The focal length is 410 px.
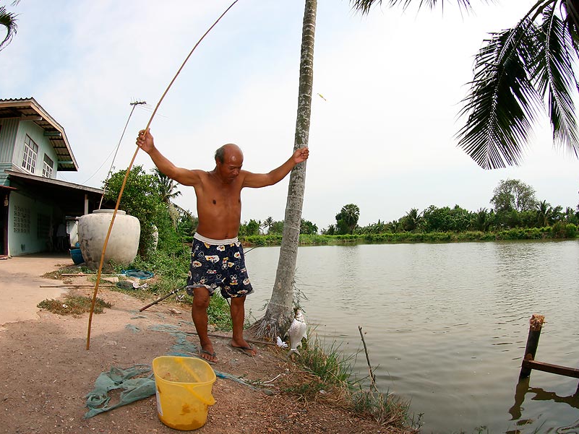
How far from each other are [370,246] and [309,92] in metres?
38.7

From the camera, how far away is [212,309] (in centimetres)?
688

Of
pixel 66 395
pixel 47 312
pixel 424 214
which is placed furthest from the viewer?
pixel 424 214

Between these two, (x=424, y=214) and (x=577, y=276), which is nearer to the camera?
(x=577, y=276)

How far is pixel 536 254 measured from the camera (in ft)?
73.4

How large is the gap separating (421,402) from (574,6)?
439cm

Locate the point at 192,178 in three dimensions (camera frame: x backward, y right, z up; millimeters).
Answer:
(-3524, -835, 337)

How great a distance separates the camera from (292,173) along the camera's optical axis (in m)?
5.24

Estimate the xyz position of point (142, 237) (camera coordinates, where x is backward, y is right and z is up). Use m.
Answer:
(-11.86, -4.27, -0.61)

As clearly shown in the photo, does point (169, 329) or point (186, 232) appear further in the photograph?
point (186, 232)

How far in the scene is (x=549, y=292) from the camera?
438 inches

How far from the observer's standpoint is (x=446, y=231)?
5639cm

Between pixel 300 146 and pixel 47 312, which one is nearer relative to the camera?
pixel 47 312

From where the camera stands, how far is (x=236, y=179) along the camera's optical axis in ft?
12.1

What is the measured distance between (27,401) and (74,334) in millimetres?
1327

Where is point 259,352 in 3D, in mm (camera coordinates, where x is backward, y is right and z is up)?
(-4297, -312, -1428)

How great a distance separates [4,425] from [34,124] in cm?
1472

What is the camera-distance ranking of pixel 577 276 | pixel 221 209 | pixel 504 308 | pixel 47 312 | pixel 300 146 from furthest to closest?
1. pixel 577 276
2. pixel 504 308
3. pixel 300 146
4. pixel 47 312
5. pixel 221 209

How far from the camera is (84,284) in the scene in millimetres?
7014

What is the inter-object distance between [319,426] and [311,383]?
0.58 metres

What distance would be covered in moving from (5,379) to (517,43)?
6.51m

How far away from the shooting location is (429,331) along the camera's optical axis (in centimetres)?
766

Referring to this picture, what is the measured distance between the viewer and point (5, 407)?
2.52 meters
